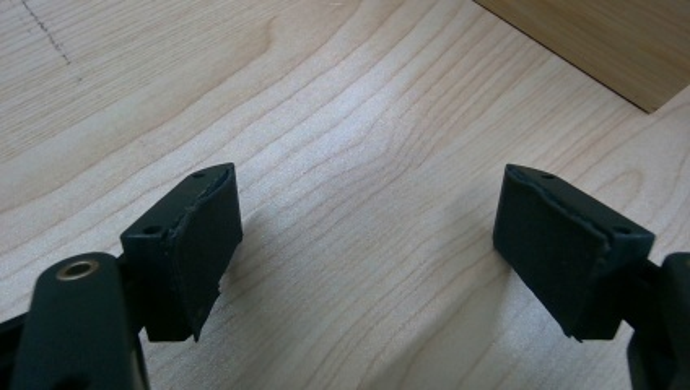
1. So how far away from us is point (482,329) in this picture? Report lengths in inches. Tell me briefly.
It's roughly 3.6 inches from the lens.
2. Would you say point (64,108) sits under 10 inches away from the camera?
Yep
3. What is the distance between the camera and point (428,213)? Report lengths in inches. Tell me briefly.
4.1 inches from the camera.
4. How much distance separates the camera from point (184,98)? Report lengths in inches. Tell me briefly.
It's about 4.8 inches away.
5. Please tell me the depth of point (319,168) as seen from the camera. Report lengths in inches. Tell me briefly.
Close to 4.3 inches.
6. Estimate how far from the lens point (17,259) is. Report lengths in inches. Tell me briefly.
About 3.8 inches.
